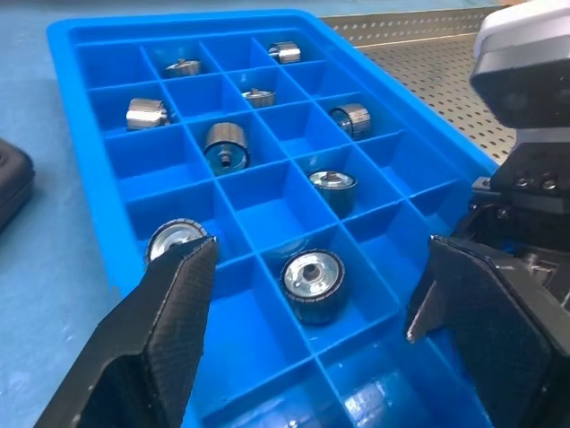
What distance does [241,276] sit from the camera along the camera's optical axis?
0.184 meters

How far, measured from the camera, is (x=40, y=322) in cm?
16.5

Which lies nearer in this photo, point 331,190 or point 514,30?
point 514,30

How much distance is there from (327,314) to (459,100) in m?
0.332

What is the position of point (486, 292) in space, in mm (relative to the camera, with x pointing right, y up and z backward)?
(43, -17, -75)

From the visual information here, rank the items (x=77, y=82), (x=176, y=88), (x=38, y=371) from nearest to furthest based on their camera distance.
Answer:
(x=38, y=371)
(x=77, y=82)
(x=176, y=88)

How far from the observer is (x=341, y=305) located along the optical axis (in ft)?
0.623

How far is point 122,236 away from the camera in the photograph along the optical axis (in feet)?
0.501

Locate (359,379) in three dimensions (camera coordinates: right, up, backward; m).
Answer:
(0.037, -0.082, -0.172)

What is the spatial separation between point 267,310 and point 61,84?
0.189m

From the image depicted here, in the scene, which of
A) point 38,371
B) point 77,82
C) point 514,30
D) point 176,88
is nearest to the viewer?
point 514,30

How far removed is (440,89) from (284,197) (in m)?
0.280

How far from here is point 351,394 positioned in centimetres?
16.7

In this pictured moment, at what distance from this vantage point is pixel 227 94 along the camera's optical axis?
28.1cm

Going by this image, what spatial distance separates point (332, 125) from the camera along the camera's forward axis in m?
0.264

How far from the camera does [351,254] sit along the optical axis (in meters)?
0.196

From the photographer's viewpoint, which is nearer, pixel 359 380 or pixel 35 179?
pixel 359 380

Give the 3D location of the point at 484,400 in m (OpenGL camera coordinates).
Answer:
(0.043, -0.040, -0.074)

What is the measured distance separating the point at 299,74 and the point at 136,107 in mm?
147

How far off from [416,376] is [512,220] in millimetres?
87

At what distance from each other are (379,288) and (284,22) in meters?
0.276

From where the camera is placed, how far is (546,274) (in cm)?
14.2

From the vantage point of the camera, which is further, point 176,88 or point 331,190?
point 176,88
